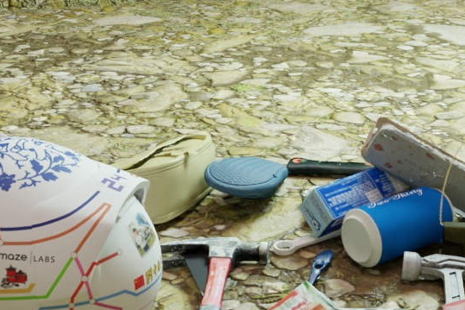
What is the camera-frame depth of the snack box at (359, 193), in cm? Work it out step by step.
Opposite edges: (313, 235), (408, 184)
Real span across the line of sight: about 15.4 cm
Apparent span = sqrt((408 - 313)^2 + (235 - 184)^2) = 108 px
Focal length: about 790 px
Depth = focal length * real span / apparent span = 790 * 15.4 / 108 = 112.6 cm
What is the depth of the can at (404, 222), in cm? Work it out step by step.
Opposite edges: (343, 245), (451, 205)
Real span across the line of sight: about 15.4 cm
Apparent span = sqrt((451 - 343)^2 + (245 - 205)^2) = 115 px
Depth = focal length * real span / apparent span = 790 * 15.4 / 115 = 105.8 cm
